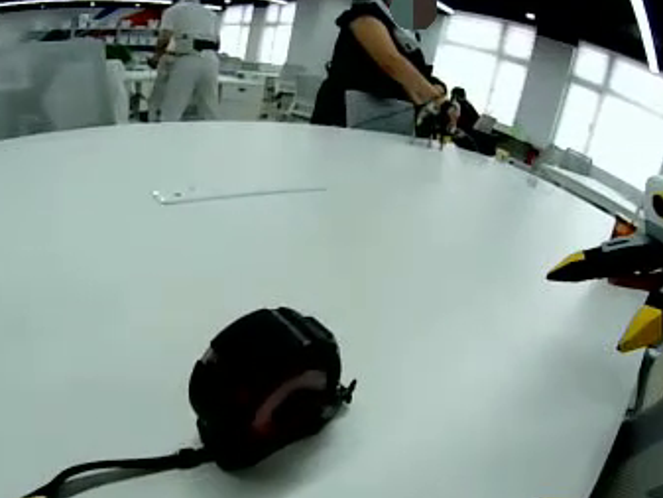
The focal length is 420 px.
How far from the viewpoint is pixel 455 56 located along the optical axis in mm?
5928

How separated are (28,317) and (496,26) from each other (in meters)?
6.719

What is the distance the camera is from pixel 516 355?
1.285ft

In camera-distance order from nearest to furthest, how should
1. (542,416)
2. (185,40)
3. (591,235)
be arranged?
(542,416) < (591,235) < (185,40)

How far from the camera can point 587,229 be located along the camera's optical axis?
1129 mm

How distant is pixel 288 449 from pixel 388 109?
158.4 cm

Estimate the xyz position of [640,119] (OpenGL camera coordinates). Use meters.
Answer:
(4.055, 1.905, -4.202)

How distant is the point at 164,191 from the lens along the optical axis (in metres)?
0.586

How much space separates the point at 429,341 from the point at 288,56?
21.770 feet

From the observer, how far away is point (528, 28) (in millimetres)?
4990

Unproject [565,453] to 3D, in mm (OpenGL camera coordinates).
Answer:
(197, -159, -273)

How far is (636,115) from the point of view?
4.233 metres

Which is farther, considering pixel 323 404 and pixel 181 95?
pixel 181 95

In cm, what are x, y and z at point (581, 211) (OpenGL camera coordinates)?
(98.7, 18.4, -143.7)

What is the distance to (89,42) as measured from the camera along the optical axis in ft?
3.349

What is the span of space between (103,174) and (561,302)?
75.5 centimetres

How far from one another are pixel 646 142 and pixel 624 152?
36.6cm

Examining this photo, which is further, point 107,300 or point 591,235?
point 591,235

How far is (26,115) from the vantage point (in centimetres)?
91.6

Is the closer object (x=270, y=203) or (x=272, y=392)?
(x=272, y=392)

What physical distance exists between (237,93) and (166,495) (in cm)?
375.4

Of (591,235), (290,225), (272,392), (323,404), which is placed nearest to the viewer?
(272,392)

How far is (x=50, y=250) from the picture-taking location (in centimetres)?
37.6
